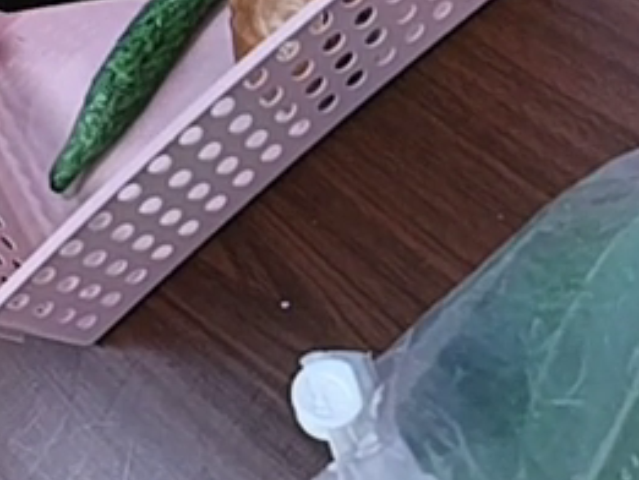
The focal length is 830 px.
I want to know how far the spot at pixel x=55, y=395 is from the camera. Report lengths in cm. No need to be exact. It's about 36 centimeters away.
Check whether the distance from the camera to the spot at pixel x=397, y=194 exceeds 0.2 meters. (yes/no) Yes.
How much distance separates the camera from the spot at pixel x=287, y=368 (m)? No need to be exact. The depth is 0.32 meters.
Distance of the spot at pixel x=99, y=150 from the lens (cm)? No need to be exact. 37 centimeters, roughly.
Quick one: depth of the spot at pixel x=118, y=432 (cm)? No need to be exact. Estimated at 34 centimeters.
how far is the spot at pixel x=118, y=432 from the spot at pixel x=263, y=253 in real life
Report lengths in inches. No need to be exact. I get 4 inches.
